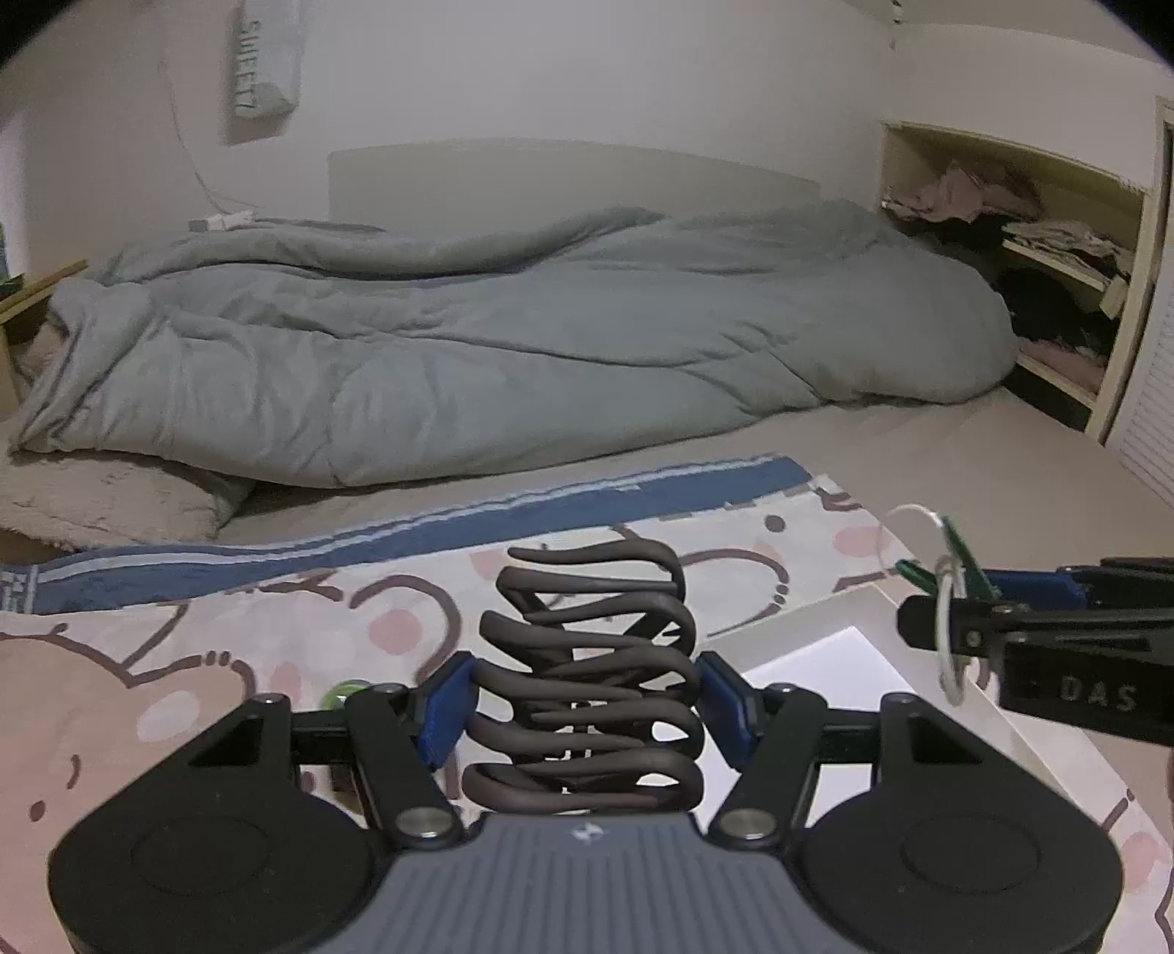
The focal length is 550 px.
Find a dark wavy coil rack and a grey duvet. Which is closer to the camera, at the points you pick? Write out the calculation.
Dark wavy coil rack: at (601, 693), depth ≈ 12.8 cm
Grey duvet: at (287, 352), depth ≈ 56.2 cm
Compare the depths: 12.8 < 56.2
Closer to the camera: dark wavy coil rack
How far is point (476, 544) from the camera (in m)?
0.499
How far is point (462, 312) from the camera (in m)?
0.675
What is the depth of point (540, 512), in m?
0.559
